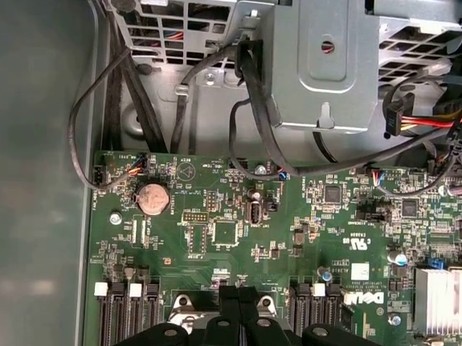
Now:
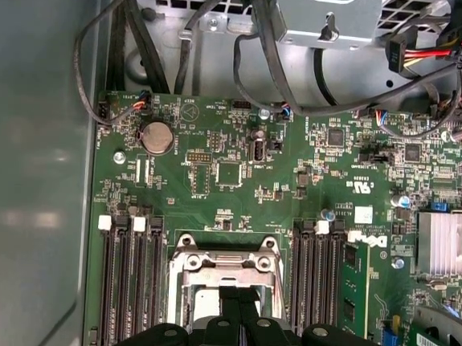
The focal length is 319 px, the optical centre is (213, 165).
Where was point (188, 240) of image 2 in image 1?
[184, 300]
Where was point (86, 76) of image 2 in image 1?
[81, 142]
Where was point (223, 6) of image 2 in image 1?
[220, 64]
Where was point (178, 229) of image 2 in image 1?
[175, 290]
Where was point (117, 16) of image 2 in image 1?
[113, 72]
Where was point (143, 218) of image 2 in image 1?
[139, 284]
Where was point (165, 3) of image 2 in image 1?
[161, 61]
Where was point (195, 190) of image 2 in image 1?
[192, 250]
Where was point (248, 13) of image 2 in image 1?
hidden
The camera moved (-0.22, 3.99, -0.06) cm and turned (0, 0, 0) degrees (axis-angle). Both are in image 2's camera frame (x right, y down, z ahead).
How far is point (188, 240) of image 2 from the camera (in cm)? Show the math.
Same point in image 1: (184, 300)
Lens distortion: small
With the camera's turn undone = (184, 300) rotated by (0, 0, 0) degrees = (184, 300)
Disparity in y = 300 − 240 = 60 px
Pixels from centre = 300 − 165 = 135 px
Depth = (focal length × move down − pixels from centre × move ahead) ÷ disparity = (319 × 3.99 − 135 × (-0.06)) ÷ 60 = (1272.81 − (-8.1)) ÷ 60 = 1280.91 ÷ 60 = 21.3 cm
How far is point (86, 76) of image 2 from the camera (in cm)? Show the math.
Same point in image 1: (81, 142)
Lens distortion: small
With the camera's turn undone = (81, 142) rotated by (0, 0, 0) degrees = (81, 142)
Disparity in y = 142 − 76 = 66 px
Pixels from centre = 142 − 165 = -23 px
Depth = (focal length × move down − pixels from centre × move ahead) ÷ disparity = (319 × 3.99 − (-23) × (-0.06)) ÷ 66 = (1272.81 − 1.38) ÷ 66 = 1271.43 ÷ 66 = 19.3 cm
